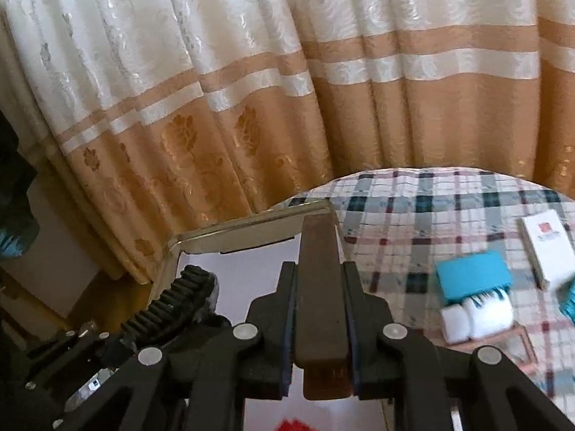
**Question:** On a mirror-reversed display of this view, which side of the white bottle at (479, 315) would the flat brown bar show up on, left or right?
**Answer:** right

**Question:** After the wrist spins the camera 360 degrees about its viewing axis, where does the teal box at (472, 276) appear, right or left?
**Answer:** right

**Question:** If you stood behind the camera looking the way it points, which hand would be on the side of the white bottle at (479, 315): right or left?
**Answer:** right

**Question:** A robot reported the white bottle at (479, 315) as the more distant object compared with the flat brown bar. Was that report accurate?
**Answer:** yes

